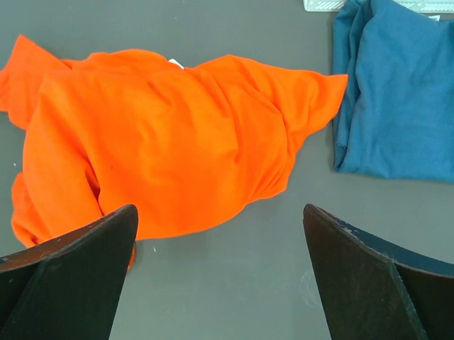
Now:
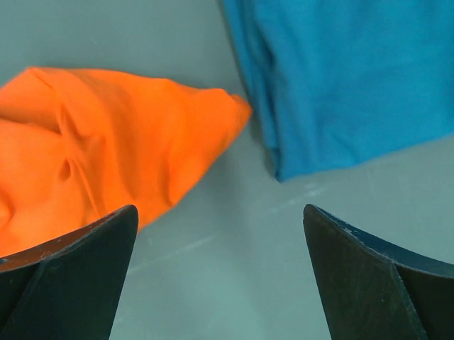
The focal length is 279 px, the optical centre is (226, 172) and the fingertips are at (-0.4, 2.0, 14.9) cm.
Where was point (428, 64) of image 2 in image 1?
[445, 134]
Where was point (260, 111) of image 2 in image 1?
[340, 123]
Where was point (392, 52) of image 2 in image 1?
[425, 120]
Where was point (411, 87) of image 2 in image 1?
[433, 142]
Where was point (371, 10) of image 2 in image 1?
[417, 94]
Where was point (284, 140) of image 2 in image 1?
[352, 142]
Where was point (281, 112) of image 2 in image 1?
[355, 125]
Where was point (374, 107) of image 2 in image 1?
[410, 144]
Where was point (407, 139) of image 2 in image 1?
[426, 171]
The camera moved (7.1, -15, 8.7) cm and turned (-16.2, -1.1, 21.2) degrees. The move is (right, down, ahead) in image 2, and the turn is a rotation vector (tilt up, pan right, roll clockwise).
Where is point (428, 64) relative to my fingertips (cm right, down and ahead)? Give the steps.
Match in image 1: (445, 134)
Lens distortion: small
With the camera's turn undone = (445, 134) rotated by (16.2, 1.1, -21.2) degrees = (435, -45)
Parallax in y = -45 - 64 = -109 px
Pixels from centre = -45 - 172 = -217 px
Depth = (focal length · move down - pixels from centre · move ahead) / parallax = (279 · (-15) - (-217) · 8.7) / (-109) = (-4185 - (-1887.9)) / (-109) = -2297.1 / (-109) = 21.1 cm
Right of the camera ≈ 15.5 cm
Down from the camera ≈ -8.2 cm
From the fingertips = (right, down, depth) - fingertips = (15.5, -8.2, 21.1) - (-0.4, 2.0, 14.9) = (15.9, -10.2, 6.2) cm
Between the fingers? no
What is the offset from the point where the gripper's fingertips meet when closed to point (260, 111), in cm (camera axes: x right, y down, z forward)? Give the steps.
Match in image 1: (340, 123)
Lens distortion: small
With the camera's turn undone = (340, 123) rotated by (16.2, 1.1, -21.2) degrees = (316, -10)
Parallax in y = -10 - 111 = -121 px
Pixels from centre = -10 - 172 = -182 px
Depth = (focal length · move down - pixels from centre · move ahead) / parallax = (279 · (-15) - (-182) · 8.7) / (-121) = (-4185 - (-1583.4)) / (-121) = -2601.6 / (-121) = 21.5 cm
Right of the camera = (x - centre x) · depth / focal length = (260 - 226) · 21.5 / 279 = 2.6 cm
Down from the camera = (y - centre y) · depth / focal length = (111 - 172) · 21.5 / 279 = -4.7 cm
From the fingertips = (right, down, depth) - fingertips = (2.6, -4.7, 21.5) - (-0.4, 2.0, 14.9) = (3.0, -6.7, 6.6) cm
Between the fingers? no
